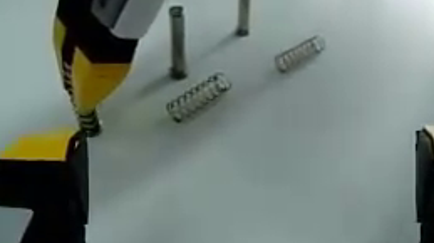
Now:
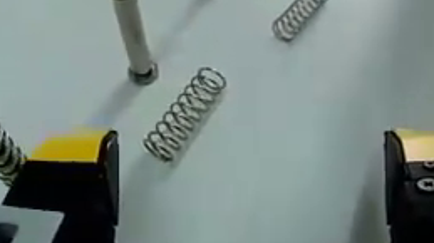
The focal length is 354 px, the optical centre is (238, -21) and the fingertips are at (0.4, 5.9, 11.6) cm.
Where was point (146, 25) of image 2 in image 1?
[186, 41]
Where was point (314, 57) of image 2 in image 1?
[298, 85]
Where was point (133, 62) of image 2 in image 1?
[173, 63]
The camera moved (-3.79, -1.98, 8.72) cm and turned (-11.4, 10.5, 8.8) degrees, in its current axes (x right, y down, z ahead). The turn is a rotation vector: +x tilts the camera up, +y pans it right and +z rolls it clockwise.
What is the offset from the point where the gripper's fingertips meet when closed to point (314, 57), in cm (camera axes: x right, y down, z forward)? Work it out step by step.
In image 1: (298, 85)
Lens distortion: small
Corrected for the turn = (298, 85) rotated by (11.4, -10.5, -8.8) degrees = (241, 6)
Disparity in x = 241 - 314 = -73 px
Pixels from centre = 241 - 238 = 3 px
Depth = (focal length · move right - pixels from centre · move ahead) / disparity = (354 · (-3.79) - 3 · 8.72) / (-73) = (-1341.66 - 26.16) / (-73) = -1367.82 / (-73) = 18.7 cm
Right of the camera ≈ 4.1 cm
Down from the camera ≈ 4.3 cm
From the fingertips = (right, down, depth) - fingertips = (4.1, 4.3, 18.7) - (0.4, 5.9, 11.6) = (3.7, -1.6, 7.1) cm
Between the fingers? no
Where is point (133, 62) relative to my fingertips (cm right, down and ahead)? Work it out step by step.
In image 1: (173, 63)
Lens distortion: small
Corrected for the turn = (173, 63) rotated by (11.4, -10.5, -8.8) degrees = (115, 7)
Disparity in y = 7 - 62 = -55 px
Pixels from centre = 7 - (-21) = 28 px
Depth = (focal length · move down - pixels from centre · move ahead) / disparity = (354 · (-1.98) - 28 · 8.72) / (-55) = (-700.92 - 244.16) / (-55) = -945.08 / (-55) = 17.2 cm
Right of the camera ≈ -5.4 cm
Down from the camera ≈ 4.3 cm
From the fingertips = (right, down, depth) - fingertips = (-5.4, 4.3, 17.2) - (0.4, 5.9, 11.6) = (-5.8, -1.6, 5.6) cm
Between the fingers? no
